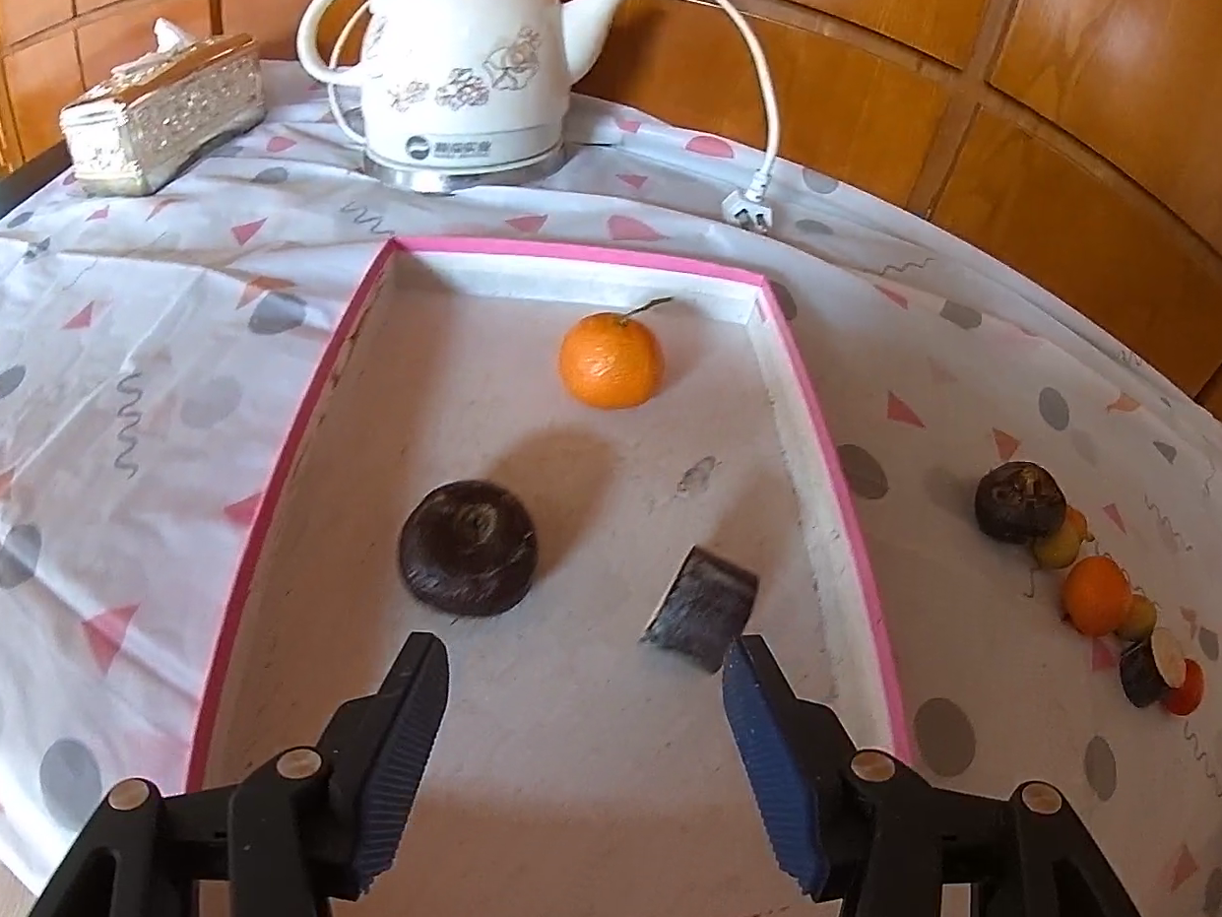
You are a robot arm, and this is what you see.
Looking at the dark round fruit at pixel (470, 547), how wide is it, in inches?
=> Roughly 1.6 in.
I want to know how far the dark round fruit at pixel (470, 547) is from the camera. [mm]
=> The camera is 170 mm from the dark round fruit at pixel (470, 547).
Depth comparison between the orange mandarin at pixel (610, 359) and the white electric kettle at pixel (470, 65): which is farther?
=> That would be the white electric kettle.
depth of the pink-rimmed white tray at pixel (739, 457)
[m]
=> Estimated at 0.237 m.
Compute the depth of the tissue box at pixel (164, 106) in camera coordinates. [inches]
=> It's 12.8 in away.
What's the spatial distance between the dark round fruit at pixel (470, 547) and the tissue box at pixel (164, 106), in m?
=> I'd say 0.465 m.
